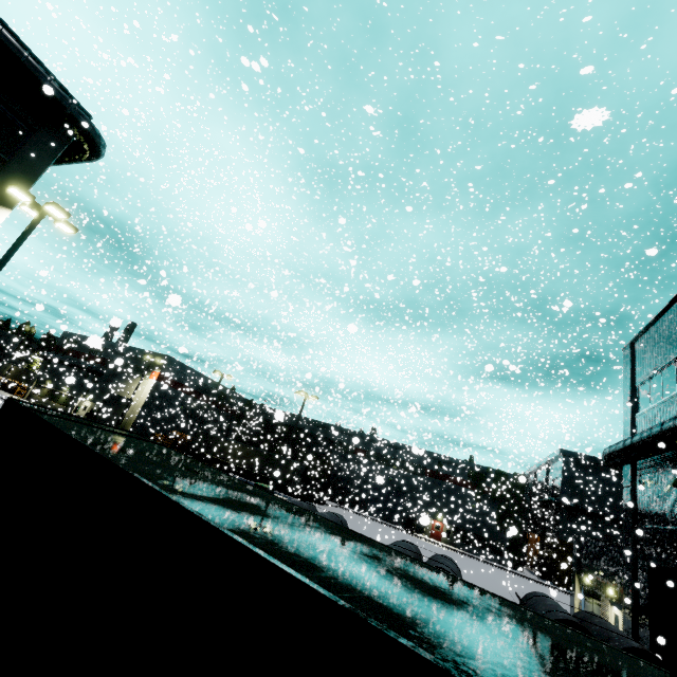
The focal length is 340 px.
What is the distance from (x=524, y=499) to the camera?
4472cm

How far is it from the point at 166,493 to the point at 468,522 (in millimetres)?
51585

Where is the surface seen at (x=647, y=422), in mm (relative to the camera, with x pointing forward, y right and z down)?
(15586, 14247, 3872)

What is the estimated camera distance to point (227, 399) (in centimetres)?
5559

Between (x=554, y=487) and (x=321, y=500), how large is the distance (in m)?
33.7

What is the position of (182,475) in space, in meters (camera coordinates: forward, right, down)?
(3.21, -1.48, 1.30)

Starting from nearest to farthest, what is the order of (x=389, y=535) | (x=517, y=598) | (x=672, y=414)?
(x=672, y=414), (x=517, y=598), (x=389, y=535)

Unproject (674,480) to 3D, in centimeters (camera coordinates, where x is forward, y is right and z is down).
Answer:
(1261, 1251, 530)

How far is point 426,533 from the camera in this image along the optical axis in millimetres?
45375

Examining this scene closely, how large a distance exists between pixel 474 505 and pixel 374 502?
13.6m

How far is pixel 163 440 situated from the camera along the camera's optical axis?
3725 cm

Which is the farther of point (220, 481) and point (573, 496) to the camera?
point (573, 496)

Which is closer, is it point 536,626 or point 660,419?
point 536,626

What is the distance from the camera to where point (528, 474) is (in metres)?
65.8

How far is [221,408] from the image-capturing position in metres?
54.5

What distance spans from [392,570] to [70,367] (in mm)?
60400

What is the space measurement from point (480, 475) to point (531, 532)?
74.5ft

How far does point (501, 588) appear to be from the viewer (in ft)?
87.8

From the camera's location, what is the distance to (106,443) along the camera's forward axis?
3.61m

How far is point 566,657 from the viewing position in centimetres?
163

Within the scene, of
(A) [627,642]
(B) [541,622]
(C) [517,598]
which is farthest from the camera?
(C) [517,598]

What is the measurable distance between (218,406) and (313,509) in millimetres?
48686

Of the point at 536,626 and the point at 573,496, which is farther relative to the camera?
the point at 573,496
